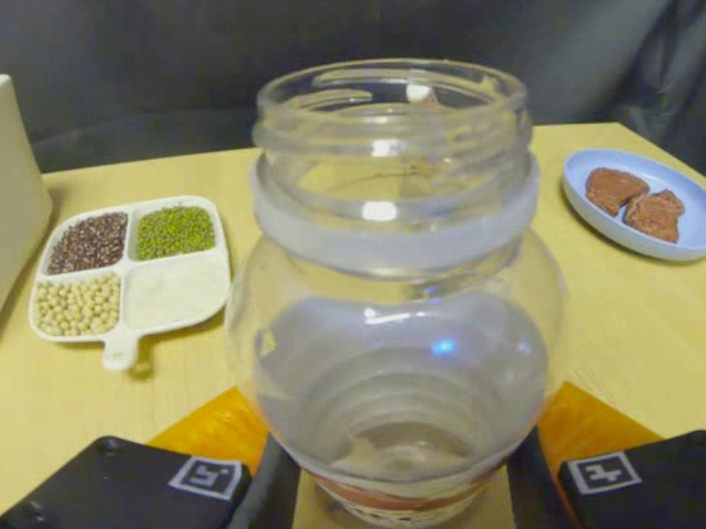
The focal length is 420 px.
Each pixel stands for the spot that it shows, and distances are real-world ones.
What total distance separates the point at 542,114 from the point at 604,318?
518mm

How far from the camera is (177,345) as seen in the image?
0.247m

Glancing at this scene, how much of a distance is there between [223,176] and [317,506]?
35.5 cm

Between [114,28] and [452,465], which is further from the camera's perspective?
[114,28]

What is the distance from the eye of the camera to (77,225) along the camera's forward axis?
0.309 m

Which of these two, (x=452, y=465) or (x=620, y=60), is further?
(x=620, y=60)

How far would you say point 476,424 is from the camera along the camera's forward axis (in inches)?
3.05

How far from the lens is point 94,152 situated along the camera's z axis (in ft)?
1.769

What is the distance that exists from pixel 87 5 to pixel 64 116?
192 mm

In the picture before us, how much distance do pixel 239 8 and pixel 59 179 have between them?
1.101ft

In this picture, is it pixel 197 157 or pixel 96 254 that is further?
pixel 197 157

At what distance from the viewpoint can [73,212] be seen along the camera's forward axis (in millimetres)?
347

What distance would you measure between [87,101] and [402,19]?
479 mm

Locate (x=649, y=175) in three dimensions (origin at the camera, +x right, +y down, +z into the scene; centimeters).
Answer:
(35.5, -11.2, 40.3)

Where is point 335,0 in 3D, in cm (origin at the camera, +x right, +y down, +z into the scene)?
(-3.6, -39.1, 44.7)

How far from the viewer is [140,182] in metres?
0.398

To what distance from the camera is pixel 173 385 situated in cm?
22.4

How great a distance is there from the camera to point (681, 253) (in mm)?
288

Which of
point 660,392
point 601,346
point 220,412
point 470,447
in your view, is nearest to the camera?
point 470,447

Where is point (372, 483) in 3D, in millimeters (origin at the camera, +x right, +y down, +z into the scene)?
(2, 58, 84)

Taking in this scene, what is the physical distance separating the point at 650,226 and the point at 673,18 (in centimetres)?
64.1

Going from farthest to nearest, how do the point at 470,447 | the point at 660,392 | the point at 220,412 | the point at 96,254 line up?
the point at 96,254
the point at 660,392
the point at 220,412
the point at 470,447

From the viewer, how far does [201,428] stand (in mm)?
103
